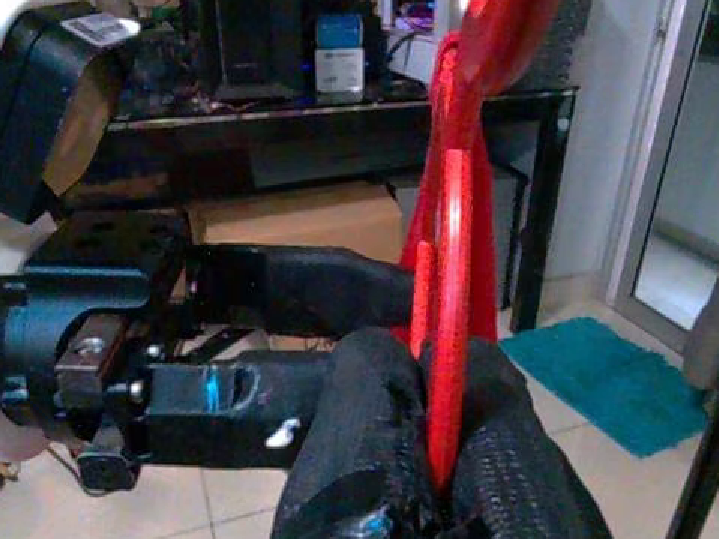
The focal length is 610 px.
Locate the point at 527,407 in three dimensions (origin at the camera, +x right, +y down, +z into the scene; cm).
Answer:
(2.1, 1.7, 7.4)

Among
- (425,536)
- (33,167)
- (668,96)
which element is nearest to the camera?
(425,536)

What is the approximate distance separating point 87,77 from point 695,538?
0.63m

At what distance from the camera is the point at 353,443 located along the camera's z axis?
0.06 m

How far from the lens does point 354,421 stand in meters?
0.07

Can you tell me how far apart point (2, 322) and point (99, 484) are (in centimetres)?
4.4

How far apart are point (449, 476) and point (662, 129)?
1.54 meters

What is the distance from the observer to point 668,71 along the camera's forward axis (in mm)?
1346

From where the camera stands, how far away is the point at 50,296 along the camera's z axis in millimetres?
142

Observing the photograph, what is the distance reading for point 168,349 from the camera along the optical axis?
15.4 centimetres

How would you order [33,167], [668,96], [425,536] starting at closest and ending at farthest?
[425,536] < [33,167] < [668,96]

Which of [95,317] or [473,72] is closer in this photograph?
[473,72]

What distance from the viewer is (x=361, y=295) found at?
0.578 feet

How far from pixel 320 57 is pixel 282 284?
1.09 m

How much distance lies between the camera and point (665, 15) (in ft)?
4.40

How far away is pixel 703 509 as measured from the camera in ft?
1.74

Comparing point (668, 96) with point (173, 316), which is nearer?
point (173, 316)

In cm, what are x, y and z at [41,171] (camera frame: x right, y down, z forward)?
(-6.5, -2.0, 12.6)

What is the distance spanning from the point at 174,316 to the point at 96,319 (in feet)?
0.08

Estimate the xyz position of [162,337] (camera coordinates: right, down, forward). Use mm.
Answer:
(-49, 17, 153)

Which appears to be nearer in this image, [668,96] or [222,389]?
[222,389]

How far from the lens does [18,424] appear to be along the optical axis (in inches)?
5.90

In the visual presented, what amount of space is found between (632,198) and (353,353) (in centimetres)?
157.6
